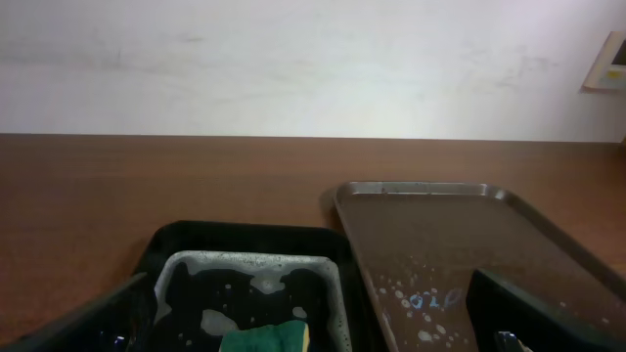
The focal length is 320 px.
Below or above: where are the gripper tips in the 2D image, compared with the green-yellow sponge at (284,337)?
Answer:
Above
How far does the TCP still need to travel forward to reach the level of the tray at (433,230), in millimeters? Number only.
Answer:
276
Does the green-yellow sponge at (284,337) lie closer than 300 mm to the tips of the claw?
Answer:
Yes
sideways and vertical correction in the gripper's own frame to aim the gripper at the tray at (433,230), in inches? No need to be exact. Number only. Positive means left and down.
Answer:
[-6, 7]
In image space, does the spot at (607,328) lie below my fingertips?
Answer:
Yes
